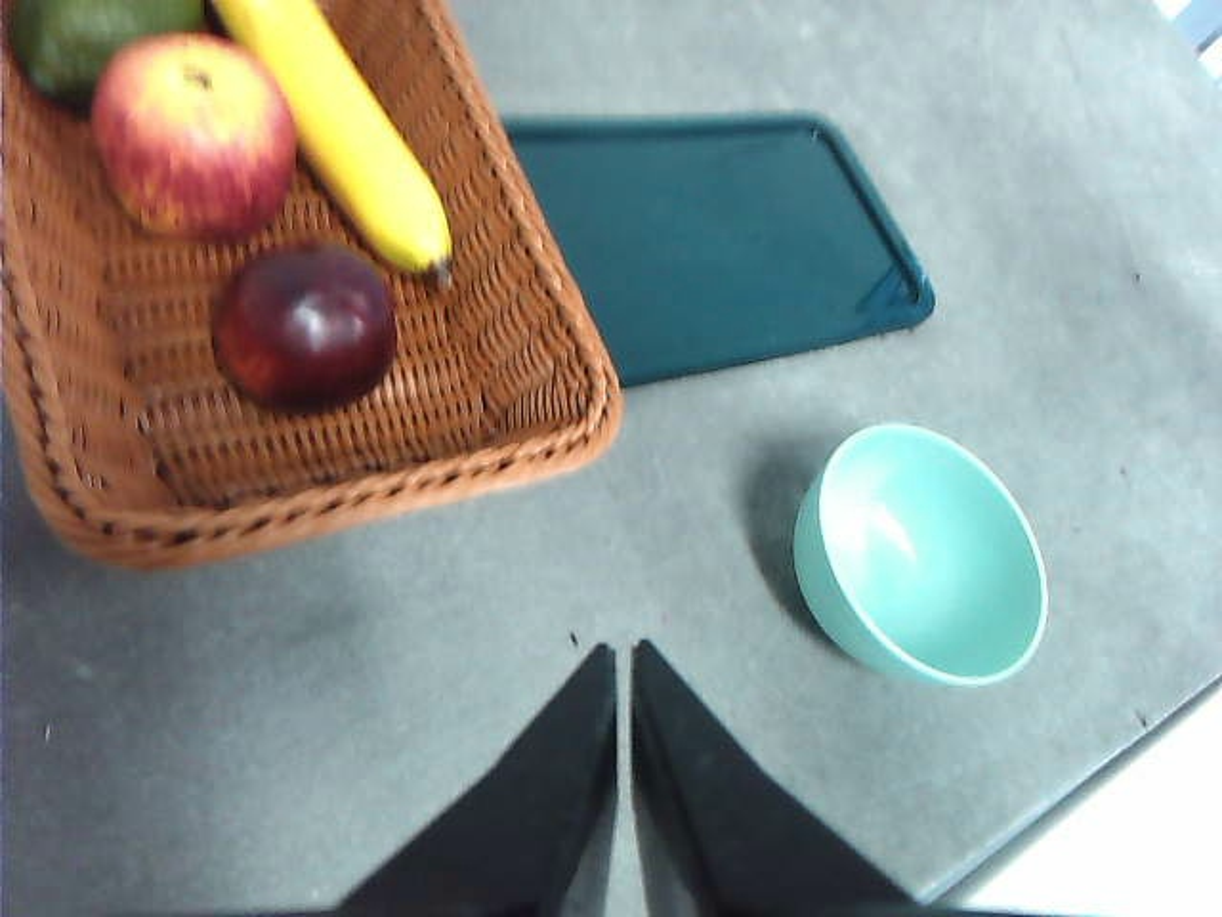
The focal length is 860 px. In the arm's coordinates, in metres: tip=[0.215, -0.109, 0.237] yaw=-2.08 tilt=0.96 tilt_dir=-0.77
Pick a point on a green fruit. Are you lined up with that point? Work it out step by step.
Green fruit: pixel (86, 33)
Where the gripper would land if it went straight down: (410, 866)
Error right in the image ~ -0.164 m
Error up in the image ~ 0.263 m
Image right, in the arm's axes = (cos(yaw), sin(yaw)) = (cos(-2.08), sin(-2.08)) = (-0.487, -0.873)
Image up, in the arm's axes = (-sin(yaw), cos(yaw)) = (0.873, -0.487)
Move = error right * image right + error up * image up = -0.164 * (-0.487, -0.873) + 0.263 * (0.873, -0.487) = (0.309, 0.015) m
Target = tip + move = (0.215, -0.109) + (0.309, 0.015) = (0.524, -0.094) m
Length of the move = sqrt(0.309**2 + 0.015**2) = 0.309 m
Lined up (within 0.02 m)? 0.309 >= 0.02, so no
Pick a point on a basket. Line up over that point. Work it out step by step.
Basket: pixel (554, 409)
Where the gripper would land if it went straight down: (410, 866)
Error right in the image ~ 0.028 m
Error up in the image ~ 0.159 m
Image right, in the arm's axes = (cos(yaw), sin(yaw)) = (cos(-2.08), sin(-2.08)) = (-0.487, -0.873)
Image up, in the arm's axes = (-sin(yaw), cos(yaw)) = (0.873, -0.487)
Move = error right * image right + error up * image up = 0.028 * (-0.487, -0.873) + 0.159 * (0.873, -0.487) = (0.125, -0.102) m
Target = tip + move = (0.215, -0.109) + (0.125, -0.102) = (0.340, -0.211) m
Length of the move = sqrt(0.125**2 + (-0.102)**2) = 0.161 m
Lined up before moving (within 0.02 m)? 0.161 >= 0.02, so no
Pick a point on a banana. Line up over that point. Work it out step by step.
Banana: pixel (344, 123)
Where the gripper would land if it went straight down: (410, 866)
Error right in the image ~ -0.072 m
Error up in the image ~ 0.266 m
Image right, in the arm's axes = (cos(yaw), sin(yaw)) = (cos(-2.08), sin(-2.08)) = (-0.487, -0.873)
Image up, in the arm's axes = (-sin(yaw), cos(yaw)) = (0.873, -0.487)
Move = error right * image right + error up * image up = -0.072 * (-0.487, -0.873) + 0.266 * (0.873, -0.487) = (0.267, -0.067) m
Target = tip + move = (0.215, -0.109) + (0.267, -0.067) = (0.482, -0.176) m
Length of the move = sqrt(0.267**2 + (-0.067)**2) = 0.275 m
Lined up before moving (within 0.02 m)? 0.275 >= 0.02, so no
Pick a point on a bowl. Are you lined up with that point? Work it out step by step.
Bowl: pixel (925, 554)
Where the gripper would land if it went straight down: (410, 866)
Error right in the image ~ 0.239 m
Error up in the image ~ 0.153 m
Image right, in the arm's axes = (cos(yaw), sin(yaw)) = (cos(-2.08), sin(-2.08)) = (-0.487, -0.873)
Image up, in the arm's axes = (-sin(yaw), cos(yaw)) = (0.873, -0.487)
Move = error right * image right + error up * image up = 0.239 * (-0.487, -0.873) + 0.153 * (0.873, -0.487) = (0.017, -0.283) m
Target = tip + move = (0.215, -0.109) + (0.017, -0.283) = (0.232, -0.392) m
Length of the move = sqrt(0.017**2 + (-0.283)**2) = 0.284 m
Lined up (within 0.02 m)? 0.284 >= 0.02, so no
